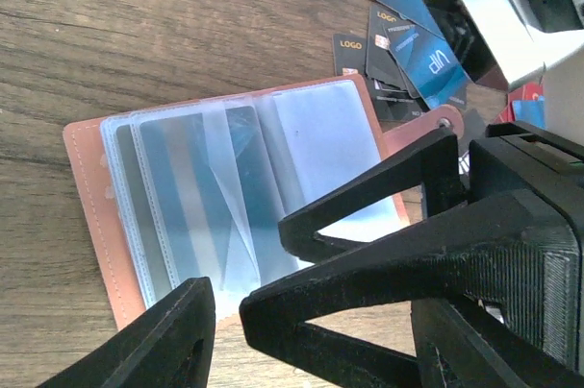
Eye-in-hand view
In which direction and by how much should the end effector translate sideways to align with the blue credit card at (424,56)?
a: right by 0.077m b: left by 0.077m

a

Find how much the blue credit card at (424,56) is above or below the end effector axis, per the wrist camera.
a: down by 0.028m b: up by 0.028m

b

Robot self-check: advance 0.1m in gripper direction; still short of the blue credit card at (424,56)?
a: No b: Yes

b

